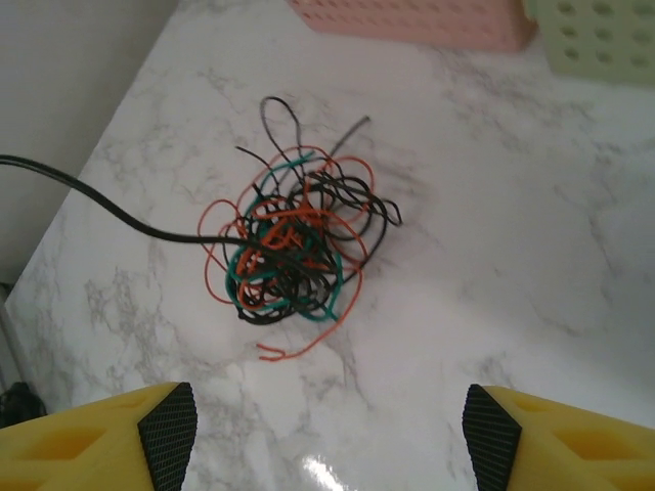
Vertical direction from the gripper axis to the pink basket at (472, 25) in wrist view:
up
fingertip aim correction toward the green basket at (601, 40) (mm):
right: 122 / up: 78
sideways alignment to the pink basket at (472, 25) (mm):
right: 81
the pink basket at (472, 25) ahead of fingertips along the gripper's axis (mm):
196
fingertip approach offset of the green basket at (601, 40) (mm):
137
